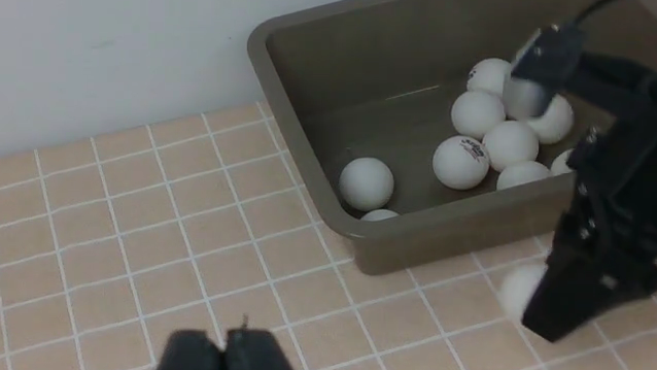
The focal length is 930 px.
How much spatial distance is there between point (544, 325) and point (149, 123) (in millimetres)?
386

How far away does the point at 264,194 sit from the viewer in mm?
734

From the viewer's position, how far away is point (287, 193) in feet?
2.41

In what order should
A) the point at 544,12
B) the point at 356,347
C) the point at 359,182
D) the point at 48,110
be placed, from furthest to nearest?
the point at 544,12 → the point at 48,110 → the point at 359,182 → the point at 356,347

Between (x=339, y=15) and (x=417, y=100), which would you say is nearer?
(x=339, y=15)

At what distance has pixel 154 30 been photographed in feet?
2.37

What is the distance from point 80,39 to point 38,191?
129 millimetres

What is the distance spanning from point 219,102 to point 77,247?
18.8 cm

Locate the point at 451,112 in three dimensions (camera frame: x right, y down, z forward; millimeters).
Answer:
(101, -60, 794)

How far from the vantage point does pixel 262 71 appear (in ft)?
2.28

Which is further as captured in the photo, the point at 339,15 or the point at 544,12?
the point at 544,12

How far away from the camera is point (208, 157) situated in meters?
0.76

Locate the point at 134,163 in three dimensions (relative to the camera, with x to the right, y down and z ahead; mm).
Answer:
(-159, -18, 754)

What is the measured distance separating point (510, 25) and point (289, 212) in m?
0.25

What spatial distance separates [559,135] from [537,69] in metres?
0.26

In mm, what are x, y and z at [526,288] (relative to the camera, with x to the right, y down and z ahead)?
(126, 66, 626)

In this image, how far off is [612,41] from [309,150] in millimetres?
292

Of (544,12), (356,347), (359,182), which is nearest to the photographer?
(356,347)

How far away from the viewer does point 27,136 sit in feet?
2.50

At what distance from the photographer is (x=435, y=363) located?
25.09 inches

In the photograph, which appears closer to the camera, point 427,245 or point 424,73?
point 427,245

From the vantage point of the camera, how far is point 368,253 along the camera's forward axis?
0.64 m

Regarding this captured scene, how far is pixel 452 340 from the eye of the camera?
650 mm
